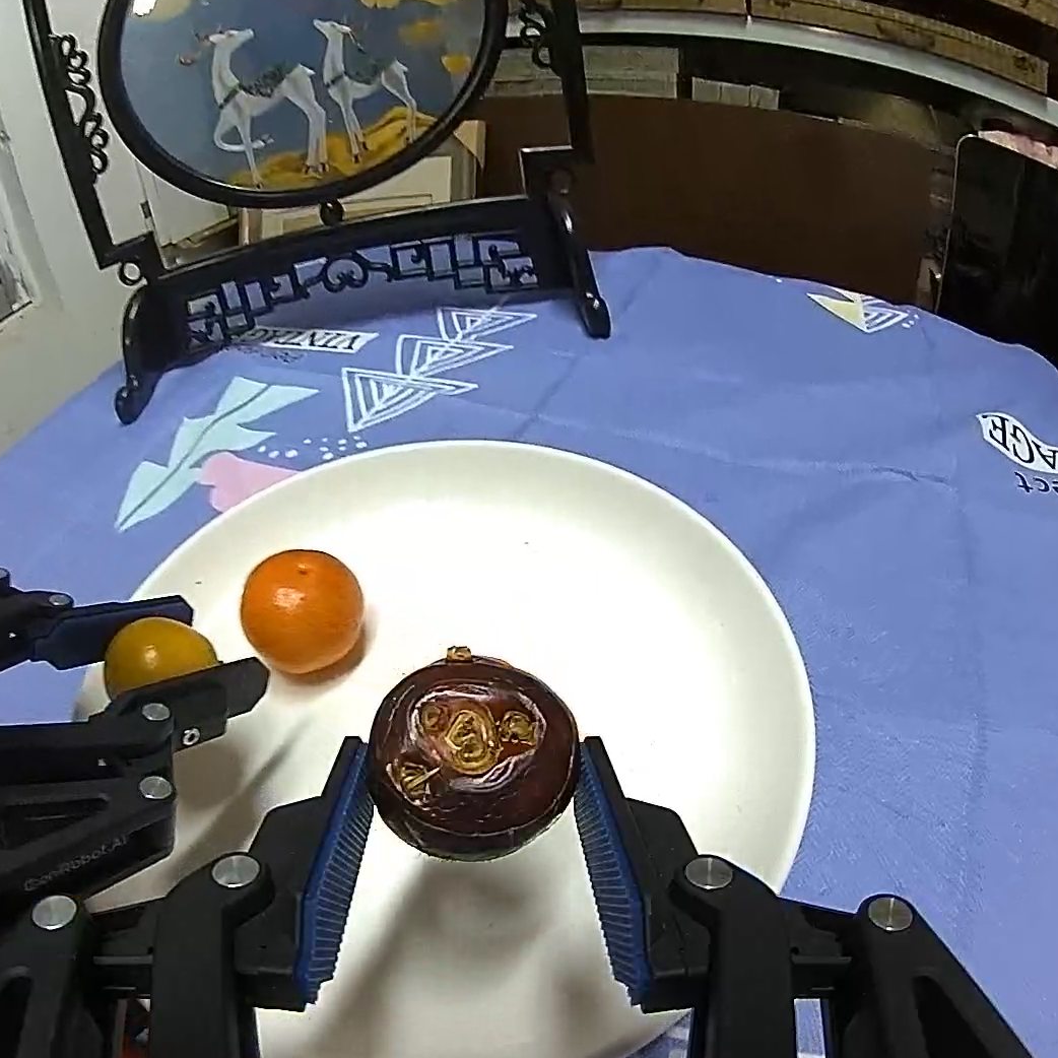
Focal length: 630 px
Of the dark chestnut at <473, 745> and the cloth at <953, 585>, which has the smaller depth?
A) the dark chestnut
B) the cloth

A) the dark chestnut

Could you estimate how far the white plate at <473, 993> is from the camera?
A) 15.1 centimetres
B) 6.9 centimetres

A) 15.1 centimetres

Estimate the dark chestnut at <473, 745>'s real width, not how big it looks in the image.
A) 1.9 centimetres
B) 7.9 centimetres
C) 3.8 centimetres

C) 3.8 centimetres

